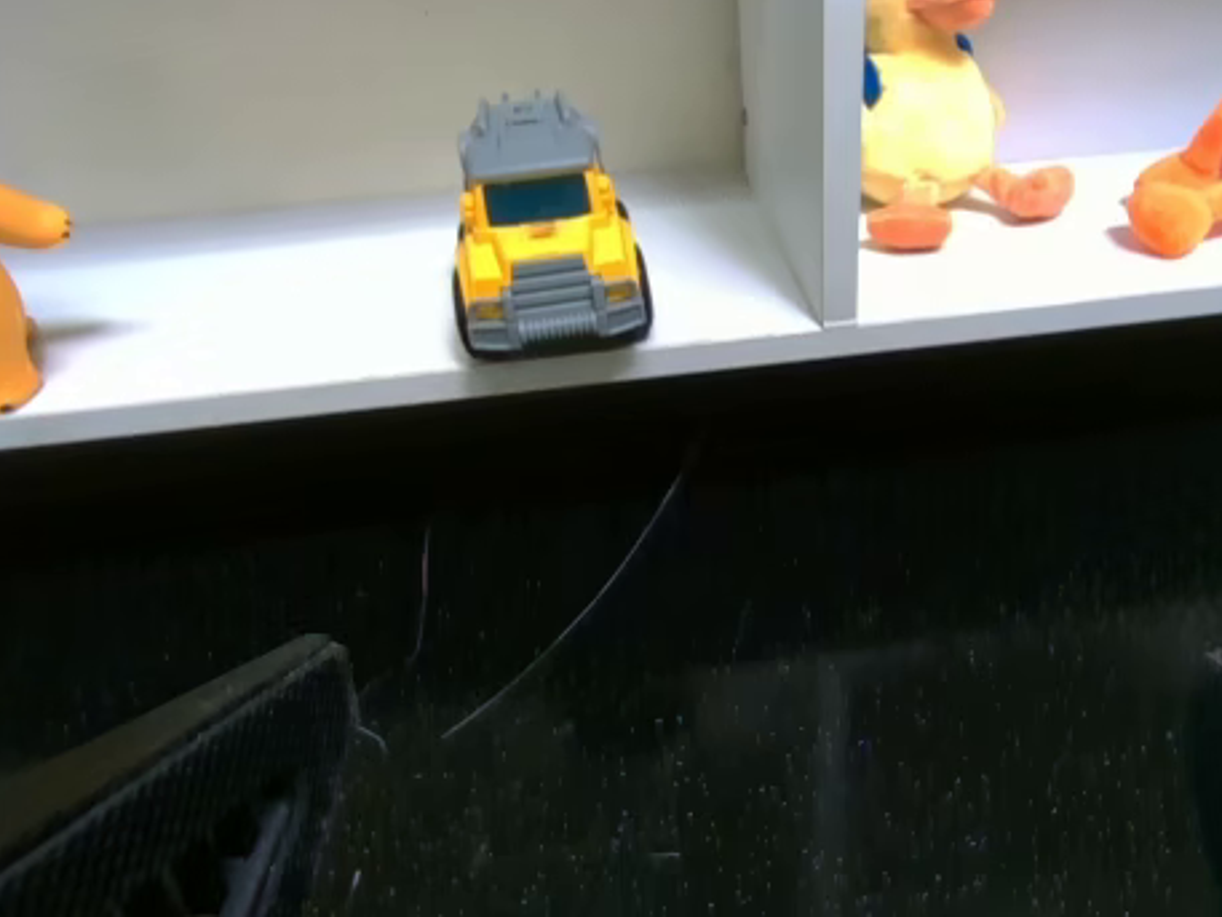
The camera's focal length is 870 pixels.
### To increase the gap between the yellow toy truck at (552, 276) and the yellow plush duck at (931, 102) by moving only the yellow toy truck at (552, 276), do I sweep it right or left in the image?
left

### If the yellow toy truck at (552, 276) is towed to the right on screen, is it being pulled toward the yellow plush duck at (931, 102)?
yes

